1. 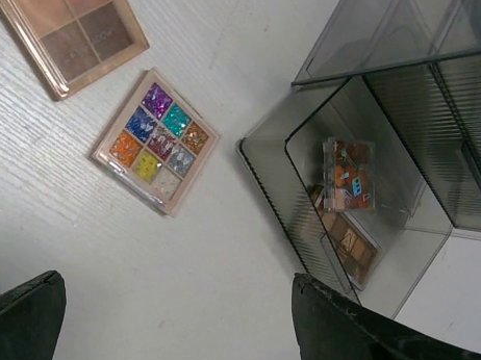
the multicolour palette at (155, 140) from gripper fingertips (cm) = 14.6
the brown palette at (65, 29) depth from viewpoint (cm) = 22.6
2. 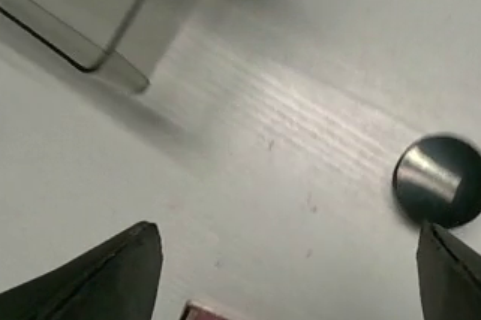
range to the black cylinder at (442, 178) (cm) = 29.3
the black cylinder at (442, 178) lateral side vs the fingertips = right
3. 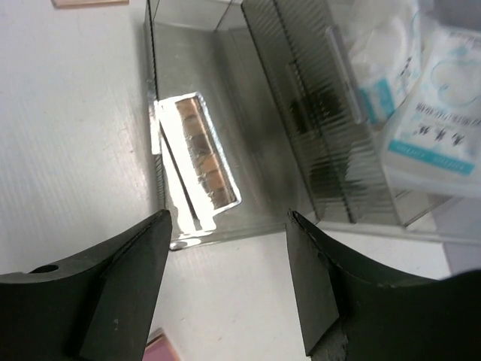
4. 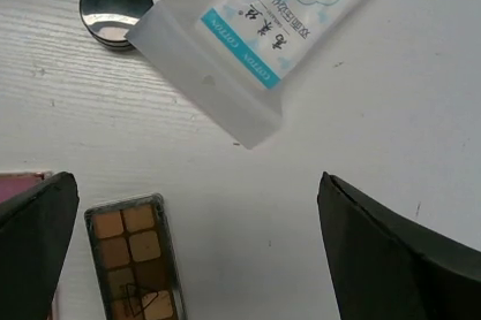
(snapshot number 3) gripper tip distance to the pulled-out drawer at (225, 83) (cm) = 23.6
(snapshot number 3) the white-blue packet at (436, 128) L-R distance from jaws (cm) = 16.3 to the right
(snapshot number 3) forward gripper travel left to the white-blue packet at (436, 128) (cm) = 10.3
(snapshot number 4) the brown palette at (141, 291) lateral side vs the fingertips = left
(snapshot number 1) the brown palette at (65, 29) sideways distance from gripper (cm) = 6.5 to the left
